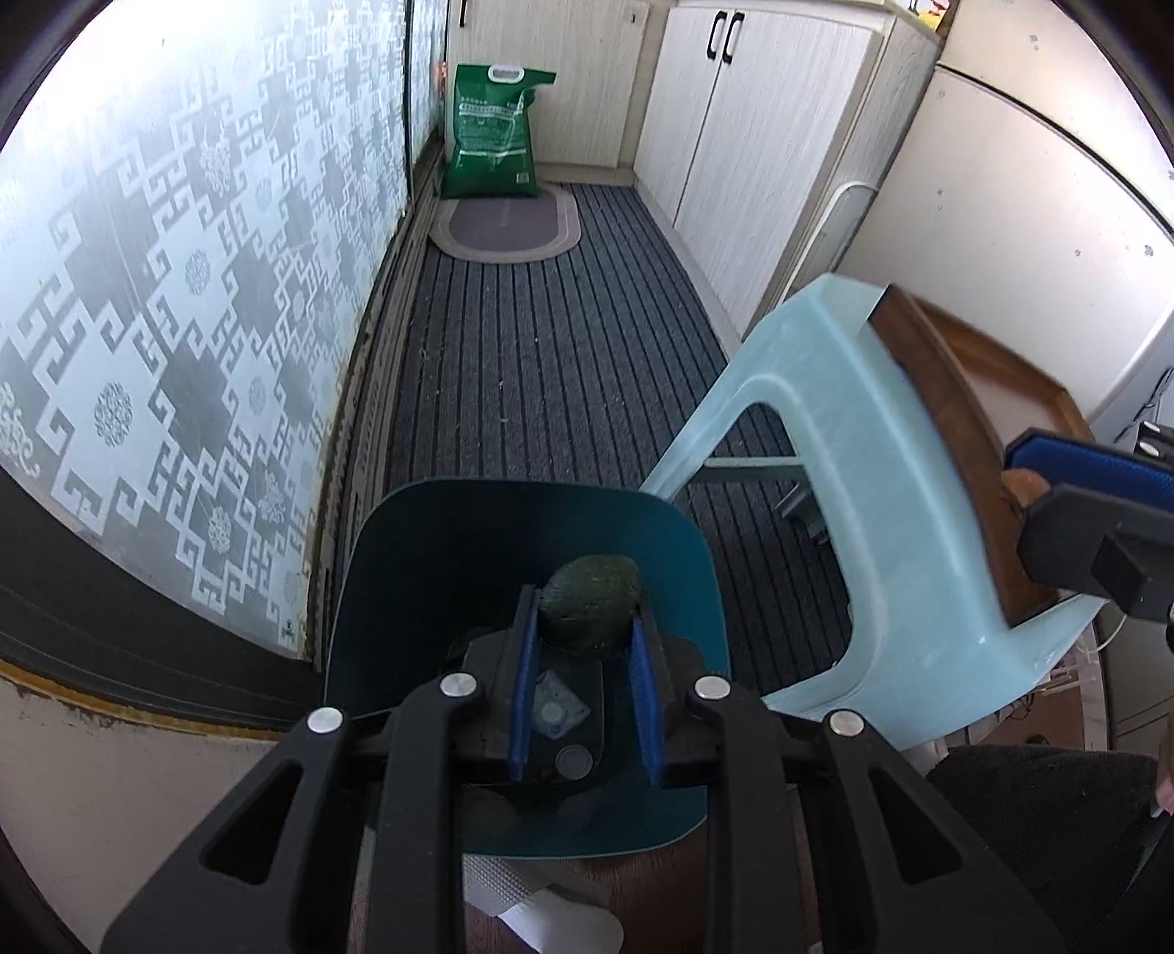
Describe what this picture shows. A gripper holds a dark green, rounded object over a teal bin in a narrow room with a striped grey floor, a pale blue stool and white cabinets.
How much is the width of the dark green avocado at (591, 588)? 24 mm
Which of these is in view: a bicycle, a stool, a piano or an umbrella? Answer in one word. Stool
The dark green avocado at (591, 588) is how far from the camera? 109 mm
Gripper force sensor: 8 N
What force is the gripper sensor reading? The gripper force sensor reads 8 N.
How far away does the dark teal bin at (514, 507) sit from the point where this was shot? 305 mm
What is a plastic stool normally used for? It is normally used for sitting on.
